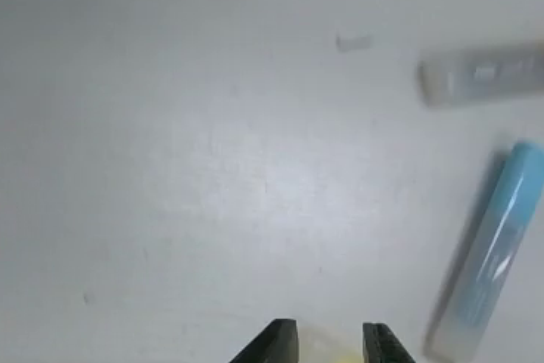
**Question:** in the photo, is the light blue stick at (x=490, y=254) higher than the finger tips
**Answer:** Yes.

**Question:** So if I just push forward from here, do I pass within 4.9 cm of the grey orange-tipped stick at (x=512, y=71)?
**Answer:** No.

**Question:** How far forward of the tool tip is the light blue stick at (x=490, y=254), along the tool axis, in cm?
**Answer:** 10.3 cm forward.

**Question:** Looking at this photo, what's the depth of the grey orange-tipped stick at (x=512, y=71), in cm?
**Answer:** It's roughly 29.6 cm from the lens.

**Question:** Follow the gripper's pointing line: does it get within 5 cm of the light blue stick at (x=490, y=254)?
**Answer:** No.

